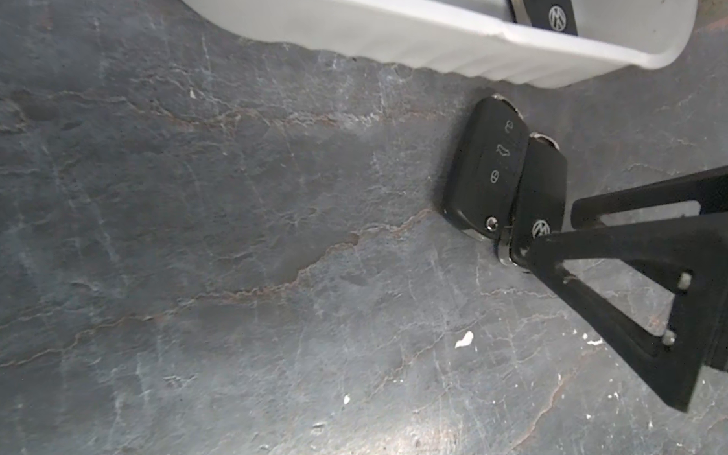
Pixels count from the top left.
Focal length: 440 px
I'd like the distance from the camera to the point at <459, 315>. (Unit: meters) Approximately 0.210 meters
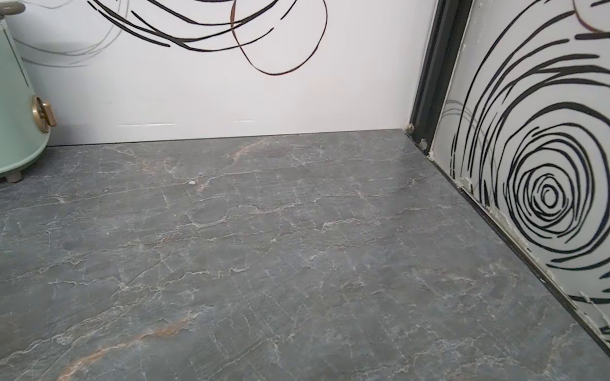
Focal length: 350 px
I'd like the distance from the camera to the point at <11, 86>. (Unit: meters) Approximately 0.330 meters
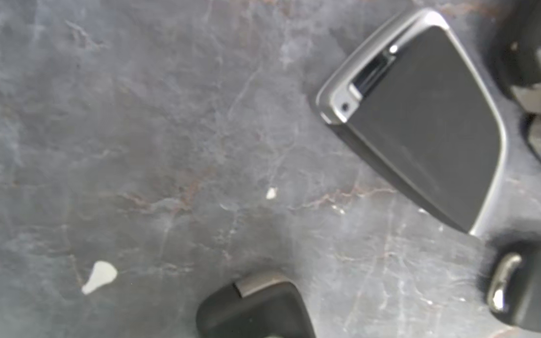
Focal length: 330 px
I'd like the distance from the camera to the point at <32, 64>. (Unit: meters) Approximately 0.076 meters
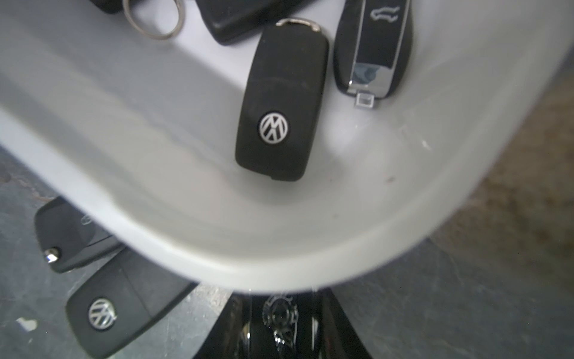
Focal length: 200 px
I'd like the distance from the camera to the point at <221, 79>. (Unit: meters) Approximately 0.106 meters
